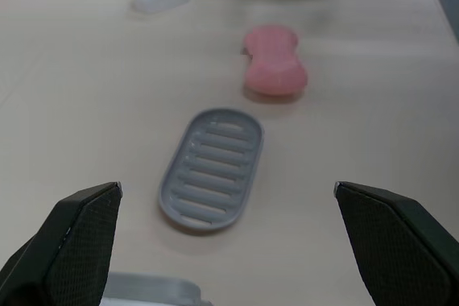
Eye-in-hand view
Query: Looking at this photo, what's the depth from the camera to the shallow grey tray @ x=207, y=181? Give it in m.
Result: 0.22
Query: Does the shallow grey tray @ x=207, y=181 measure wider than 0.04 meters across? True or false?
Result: True.
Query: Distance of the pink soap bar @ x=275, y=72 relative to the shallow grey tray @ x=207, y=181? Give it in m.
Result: 0.11
